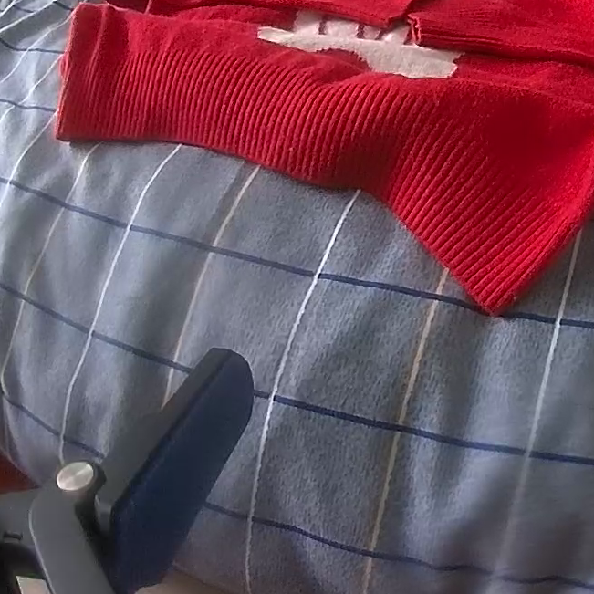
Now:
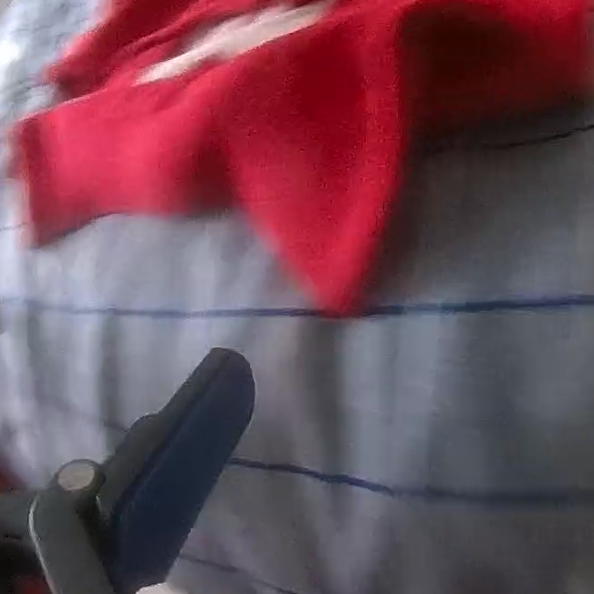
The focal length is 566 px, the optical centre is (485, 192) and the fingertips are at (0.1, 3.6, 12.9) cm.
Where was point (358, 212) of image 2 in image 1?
[533, 242]
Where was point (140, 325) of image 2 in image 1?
[238, 268]
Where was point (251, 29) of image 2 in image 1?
[385, 46]
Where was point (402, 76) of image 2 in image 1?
out of view
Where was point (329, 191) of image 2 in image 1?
[495, 218]
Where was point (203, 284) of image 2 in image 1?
[332, 250]
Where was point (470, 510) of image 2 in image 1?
[577, 471]
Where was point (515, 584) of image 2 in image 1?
[588, 533]
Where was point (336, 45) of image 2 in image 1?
[528, 113]
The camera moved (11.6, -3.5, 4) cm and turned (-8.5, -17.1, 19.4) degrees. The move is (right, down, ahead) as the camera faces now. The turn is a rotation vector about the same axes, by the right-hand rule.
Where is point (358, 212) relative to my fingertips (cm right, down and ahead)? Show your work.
Match in image 1: (533, 242)
Lens distortion: small
With the camera's turn undone = (533, 242) rotated by (8.5, 17.1, -19.4) degrees = (711, 109)
Parallax in x = 711 - 358 = 353 px
Pixels from centre = 711 - 485 = 226 px
Depth = (focal length * move right - pixels from centre * move ahead) / parallax = (566 * 11.6 - 226 * 4) / 353 = (6565.6 - 904) / 353 = 5661.6 / 353 = 16.0 cm
Right of the camera = (x - centre x) * depth / focal length = (358 - 485) * 16.0 / 566 = -3.6 cm
Down from the camera = (y - centre y) * depth / focal length = (212 - 192) * 16.0 / 566 = 0.6 cm
From the fingertips = (right, down, depth) - fingertips = (-3.6, 0.6, 16.0) - (0.1, 3.6, 12.9) = (-3.7, -3.0, 3.1) cm
Is that point where the fingertips would close? no
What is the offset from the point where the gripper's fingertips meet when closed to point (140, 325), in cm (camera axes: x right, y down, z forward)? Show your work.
Match in image 1: (238, 268)
Lens distortion: too large to triangulate
Depth by eye ≈ 19.8 cm
Right of the camera ≈ -14.3 cm
Down from the camera ≈ 5.5 cm
From the fingertips = (right, down, depth) - fingertips = (-14.3, 5.5, 19.8) - (0.1, 3.6, 12.9) = (-14.4, 1.9, 6.9) cm
Is that point where the fingertips would close? no
